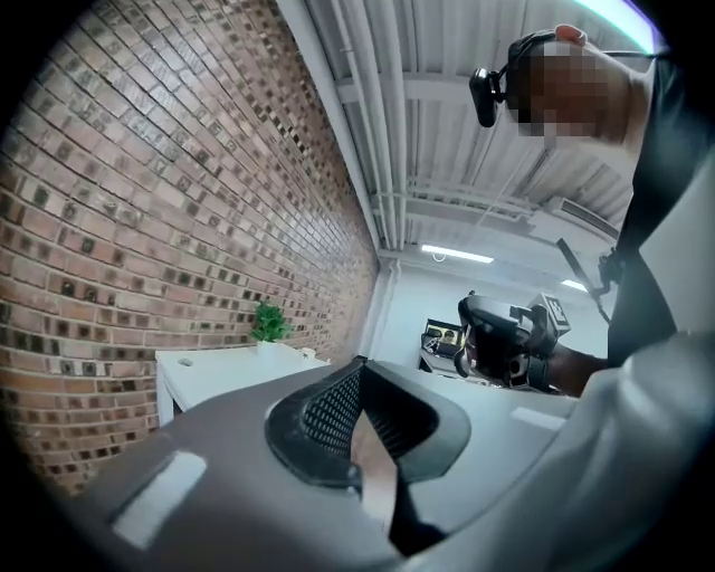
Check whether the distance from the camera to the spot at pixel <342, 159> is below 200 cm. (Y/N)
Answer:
Y
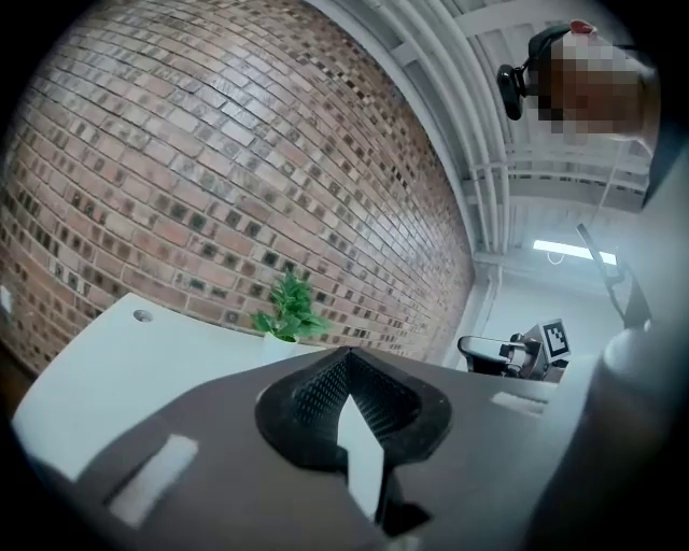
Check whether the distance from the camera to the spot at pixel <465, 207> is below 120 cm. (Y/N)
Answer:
N
